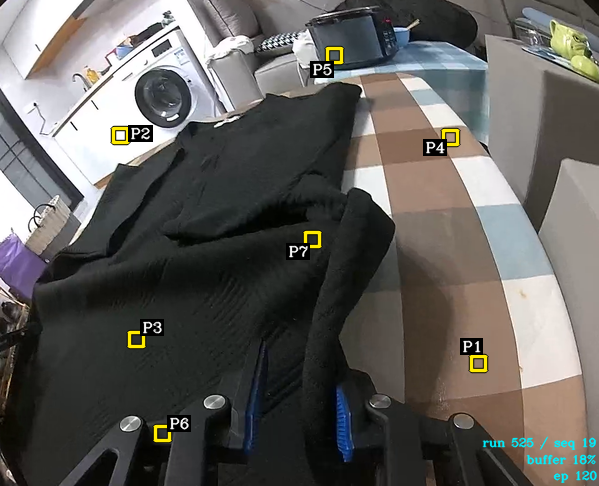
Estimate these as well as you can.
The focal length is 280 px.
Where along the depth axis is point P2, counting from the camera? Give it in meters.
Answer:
2.331 meters.
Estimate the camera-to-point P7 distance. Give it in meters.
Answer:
0.194 meters.
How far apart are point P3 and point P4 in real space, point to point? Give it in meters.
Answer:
0.372 meters.
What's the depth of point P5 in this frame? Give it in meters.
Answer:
0.844 meters.
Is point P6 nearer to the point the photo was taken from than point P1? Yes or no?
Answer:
Yes.
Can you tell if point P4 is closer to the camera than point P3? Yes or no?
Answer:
No.
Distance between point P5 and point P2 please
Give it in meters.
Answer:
2.509 meters.
